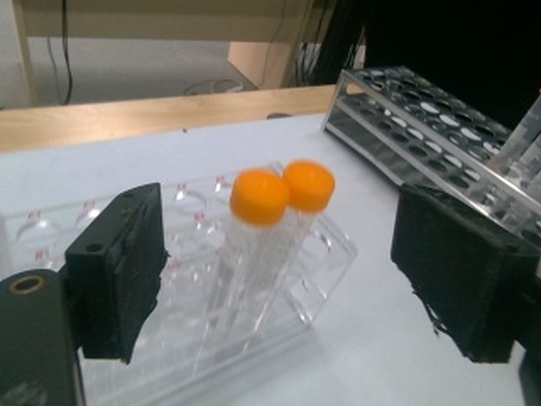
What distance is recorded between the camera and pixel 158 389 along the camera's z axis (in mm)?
185

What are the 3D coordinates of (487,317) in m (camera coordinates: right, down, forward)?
(0.044, 0.023, 0.077)

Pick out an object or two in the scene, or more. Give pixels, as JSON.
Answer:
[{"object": "clear rack", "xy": [51, 242]}]

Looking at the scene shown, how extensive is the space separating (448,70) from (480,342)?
3.868ft

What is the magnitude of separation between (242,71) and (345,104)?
1968 mm

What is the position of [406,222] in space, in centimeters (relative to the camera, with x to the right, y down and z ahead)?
(3.7, 0.5, 10.3)

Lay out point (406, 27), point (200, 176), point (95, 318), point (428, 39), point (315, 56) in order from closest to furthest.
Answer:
point (95, 318)
point (200, 176)
point (428, 39)
point (406, 27)
point (315, 56)

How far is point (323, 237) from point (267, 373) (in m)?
0.084

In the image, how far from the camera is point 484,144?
0.335m

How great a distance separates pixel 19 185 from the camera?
10.19 inches

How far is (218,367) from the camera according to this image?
7.94 inches

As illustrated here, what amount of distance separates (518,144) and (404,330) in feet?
0.696

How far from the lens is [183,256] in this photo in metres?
0.164

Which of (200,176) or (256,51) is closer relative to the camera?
(200,176)

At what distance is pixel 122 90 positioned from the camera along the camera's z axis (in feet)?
5.663

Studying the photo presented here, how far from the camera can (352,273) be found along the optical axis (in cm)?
28.2

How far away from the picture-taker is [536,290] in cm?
7.5

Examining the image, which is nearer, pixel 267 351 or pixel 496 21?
pixel 267 351
